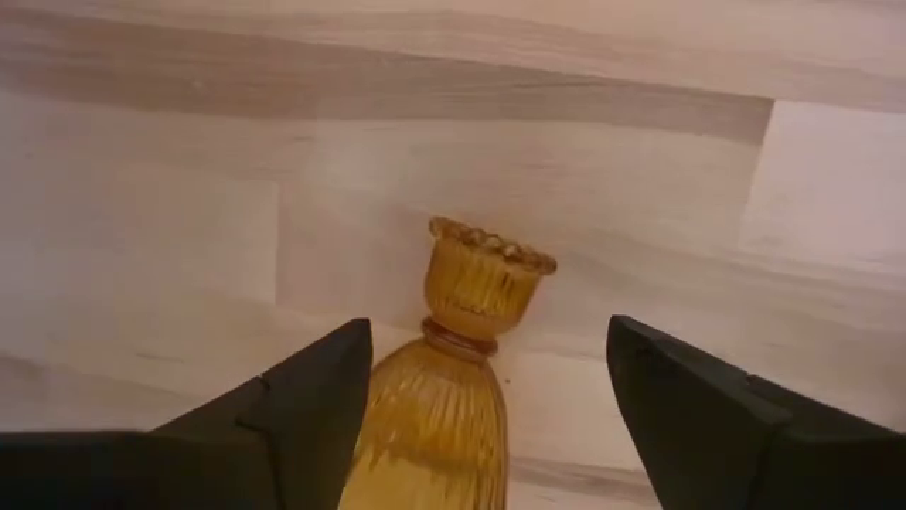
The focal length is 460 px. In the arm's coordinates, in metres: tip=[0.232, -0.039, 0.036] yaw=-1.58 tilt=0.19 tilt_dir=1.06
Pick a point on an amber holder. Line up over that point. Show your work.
Amber holder: at (453, 370)
Going straight down, the gripper lands at: (500, 298)
Gap right in the image ~ -0.013 m
Gap up in the image ~ -0.022 m
Image right, in the arm's axes = (cos(yaw), sin(yaw)) = (cos(-1.58), sin(-1.58)) = (-0.009, -1.000)
Image up, in the arm's axes = (-sin(yaw), cos(yaw)) = (1.000, -0.009)
Move = gap right * image right + gap up * image up = -0.013 * (-0.009, -1.000) + (-0.022) * (1.000, -0.009) = (-0.022, 0.013) m
New position = tip + move = (0.232, -0.039) + (-0.022, 0.013) = (0.210, -0.026) m
Distance to move = sqrt((-0.022)**2 + 0.013**2) = 0.026 m
Already lined up (within 0.02 m)? 0.026 >= 0.02, so no
